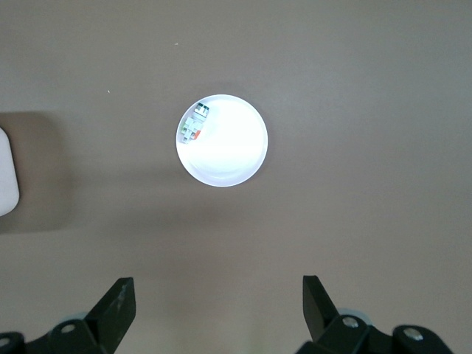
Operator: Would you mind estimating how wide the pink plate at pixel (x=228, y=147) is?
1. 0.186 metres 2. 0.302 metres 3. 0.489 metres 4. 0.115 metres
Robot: 1.
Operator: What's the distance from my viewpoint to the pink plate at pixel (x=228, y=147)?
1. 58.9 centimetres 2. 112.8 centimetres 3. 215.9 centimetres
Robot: 1.
